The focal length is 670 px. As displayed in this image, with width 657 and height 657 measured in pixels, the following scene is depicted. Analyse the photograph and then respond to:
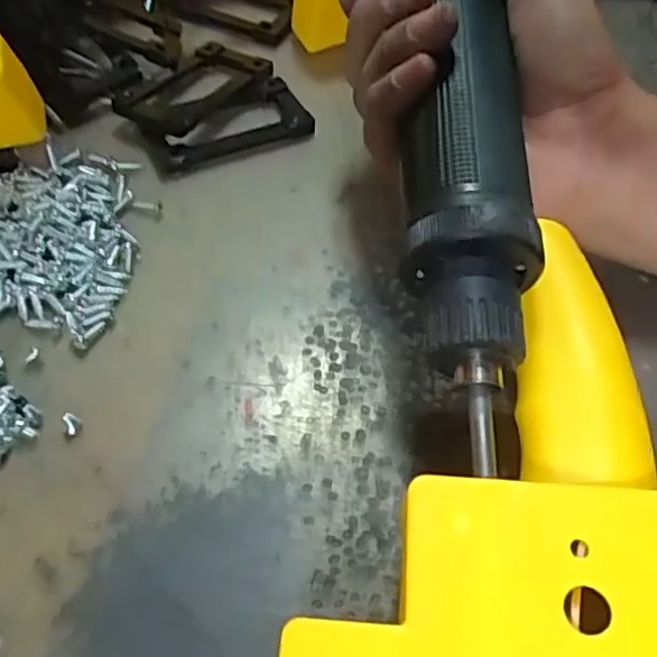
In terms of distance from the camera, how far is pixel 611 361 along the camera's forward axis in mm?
200

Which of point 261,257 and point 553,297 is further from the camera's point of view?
point 261,257

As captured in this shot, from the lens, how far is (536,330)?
20.4cm

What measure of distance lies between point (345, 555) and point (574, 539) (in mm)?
68

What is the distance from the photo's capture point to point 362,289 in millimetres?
262

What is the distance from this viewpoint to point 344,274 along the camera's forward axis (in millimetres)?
267

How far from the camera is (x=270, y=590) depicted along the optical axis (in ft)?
0.631

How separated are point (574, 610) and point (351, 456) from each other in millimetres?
84

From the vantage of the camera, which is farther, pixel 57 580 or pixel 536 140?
pixel 536 140

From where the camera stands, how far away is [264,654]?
0.600 ft

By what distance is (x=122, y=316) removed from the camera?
0.253 m

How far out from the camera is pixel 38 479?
21.3 cm

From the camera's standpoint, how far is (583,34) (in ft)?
0.723

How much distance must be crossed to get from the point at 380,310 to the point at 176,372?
0.079 m

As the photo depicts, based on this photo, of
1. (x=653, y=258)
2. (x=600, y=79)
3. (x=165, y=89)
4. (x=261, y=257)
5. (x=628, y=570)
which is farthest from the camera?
(x=165, y=89)

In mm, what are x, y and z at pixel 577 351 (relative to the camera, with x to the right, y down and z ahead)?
(74, 7, 201)

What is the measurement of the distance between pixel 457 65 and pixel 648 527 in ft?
0.486

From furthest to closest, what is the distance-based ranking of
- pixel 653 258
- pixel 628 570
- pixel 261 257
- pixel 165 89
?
pixel 165 89 → pixel 261 257 → pixel 653 258 → pixel 628 570

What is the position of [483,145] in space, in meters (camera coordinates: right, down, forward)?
(0.046, -0.055, 0.202)

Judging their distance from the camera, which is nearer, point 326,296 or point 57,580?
point 57,580

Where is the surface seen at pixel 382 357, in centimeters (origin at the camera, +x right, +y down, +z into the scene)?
(1.9, 1.0, 24.1)

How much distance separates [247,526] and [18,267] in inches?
5.38

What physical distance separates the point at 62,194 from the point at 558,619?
24.2cm
